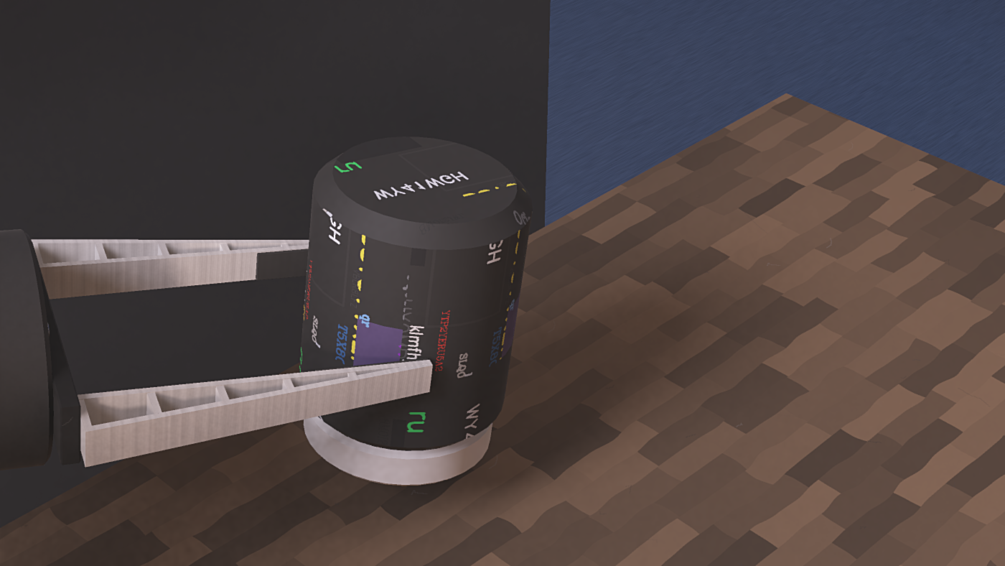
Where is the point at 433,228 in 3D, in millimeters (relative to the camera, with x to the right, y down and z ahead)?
(-22, -17, 548)

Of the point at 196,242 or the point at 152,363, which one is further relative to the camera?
the point at 152,363

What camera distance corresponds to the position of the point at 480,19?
3.218 feet

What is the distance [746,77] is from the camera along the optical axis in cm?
236.6

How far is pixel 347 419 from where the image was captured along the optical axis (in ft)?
1.918

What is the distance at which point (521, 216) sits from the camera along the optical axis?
56.8cm

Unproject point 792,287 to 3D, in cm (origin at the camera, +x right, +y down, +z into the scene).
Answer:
(12.6, 0.2, 75.5)

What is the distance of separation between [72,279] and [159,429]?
0.093 meters

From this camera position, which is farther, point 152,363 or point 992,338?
point 152,363

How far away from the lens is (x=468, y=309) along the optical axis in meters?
0.563

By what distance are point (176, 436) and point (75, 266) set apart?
9.3cm

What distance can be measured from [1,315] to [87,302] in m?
0.344

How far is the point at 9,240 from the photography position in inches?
21.09

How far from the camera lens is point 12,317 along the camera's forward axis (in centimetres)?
51.6

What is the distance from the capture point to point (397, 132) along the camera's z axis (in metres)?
0.969

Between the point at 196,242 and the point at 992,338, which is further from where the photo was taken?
the point at 992,338

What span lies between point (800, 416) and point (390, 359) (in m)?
0.194
